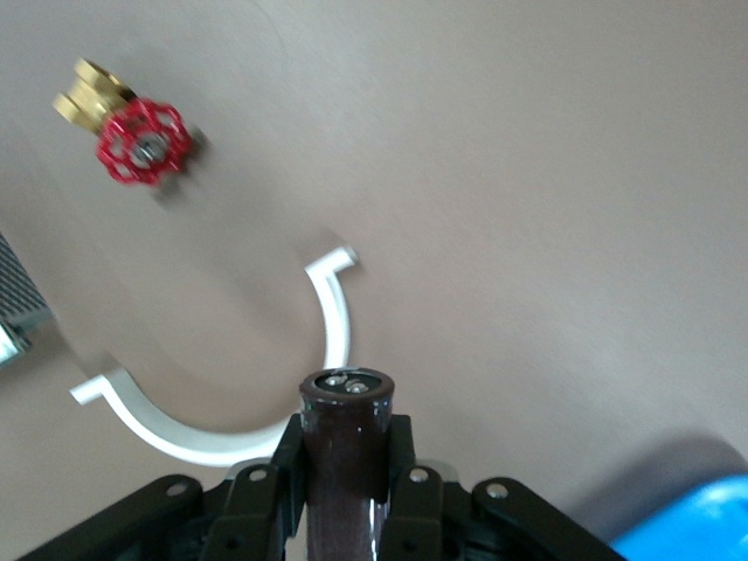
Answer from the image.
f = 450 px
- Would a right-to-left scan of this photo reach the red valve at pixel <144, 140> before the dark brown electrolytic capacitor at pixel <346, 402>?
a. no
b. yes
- a. no
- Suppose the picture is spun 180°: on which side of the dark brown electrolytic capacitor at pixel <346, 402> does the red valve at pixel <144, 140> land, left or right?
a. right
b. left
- a. right
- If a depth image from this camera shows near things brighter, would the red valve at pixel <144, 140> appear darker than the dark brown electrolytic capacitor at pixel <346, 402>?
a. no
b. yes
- b. yes
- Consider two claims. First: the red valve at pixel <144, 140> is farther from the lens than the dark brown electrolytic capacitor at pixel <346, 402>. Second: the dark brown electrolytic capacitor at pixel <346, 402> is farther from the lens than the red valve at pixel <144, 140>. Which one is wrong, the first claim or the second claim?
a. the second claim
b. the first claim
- a. the second claim
